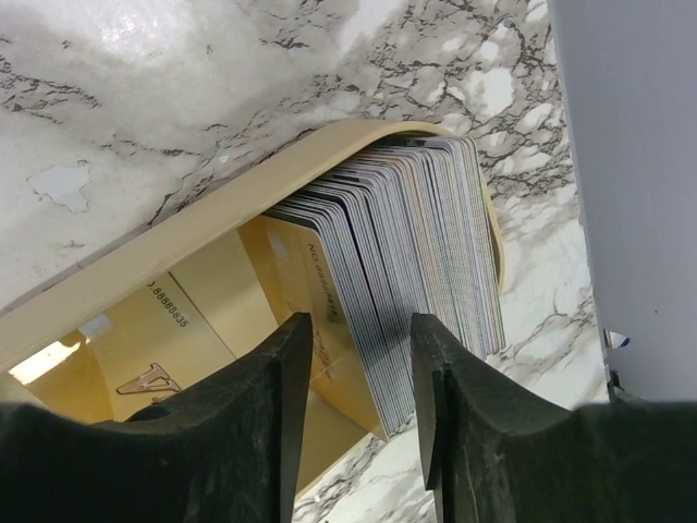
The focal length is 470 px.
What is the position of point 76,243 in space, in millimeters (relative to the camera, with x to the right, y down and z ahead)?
(-85, -6, 154)

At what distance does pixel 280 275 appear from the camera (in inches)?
6.42

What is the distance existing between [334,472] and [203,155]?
0.545 ft

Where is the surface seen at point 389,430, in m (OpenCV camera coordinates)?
(0.014, 0.059, 0.163)

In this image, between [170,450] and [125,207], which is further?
[125,207]

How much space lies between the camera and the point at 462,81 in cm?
20.5

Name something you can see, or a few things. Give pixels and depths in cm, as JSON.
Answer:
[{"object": "tan tray", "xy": [170, 245], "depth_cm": 13.5}, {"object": "credit cards", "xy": [410, 240], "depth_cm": 14.3}]

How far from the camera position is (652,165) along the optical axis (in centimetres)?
27.4

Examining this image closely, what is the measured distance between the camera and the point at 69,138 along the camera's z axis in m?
0.15

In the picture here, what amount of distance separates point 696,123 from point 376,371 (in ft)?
0.73

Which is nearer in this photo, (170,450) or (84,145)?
(170,450)

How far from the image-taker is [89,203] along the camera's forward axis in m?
0.15

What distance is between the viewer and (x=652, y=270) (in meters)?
0.32

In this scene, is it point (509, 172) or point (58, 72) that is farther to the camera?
point (509, 172)

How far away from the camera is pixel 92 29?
0.14 metres

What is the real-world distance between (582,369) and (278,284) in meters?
0.26

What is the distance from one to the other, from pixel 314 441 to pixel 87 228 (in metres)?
0.11

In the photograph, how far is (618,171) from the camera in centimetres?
29.8
